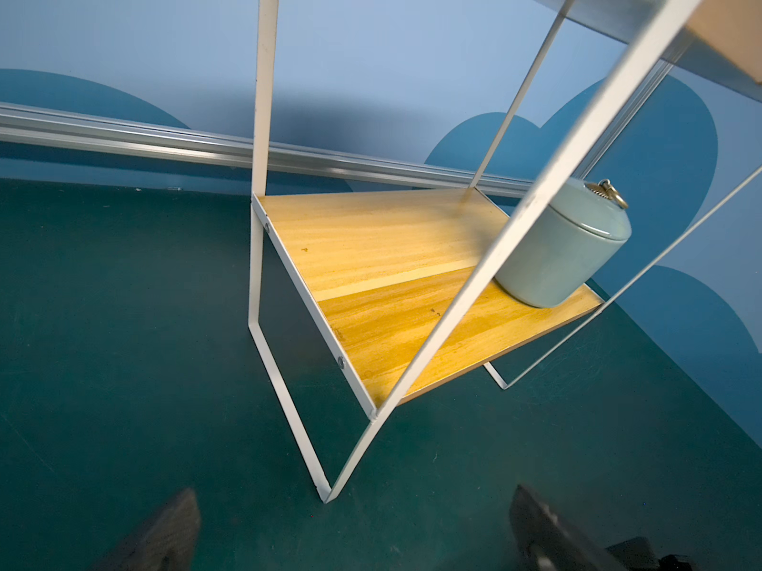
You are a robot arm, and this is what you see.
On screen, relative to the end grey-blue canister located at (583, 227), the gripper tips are lower.
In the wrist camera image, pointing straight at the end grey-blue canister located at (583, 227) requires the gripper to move up.
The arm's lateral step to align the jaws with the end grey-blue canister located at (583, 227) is 16 cm right.
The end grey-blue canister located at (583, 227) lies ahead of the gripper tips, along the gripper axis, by 16 cm.
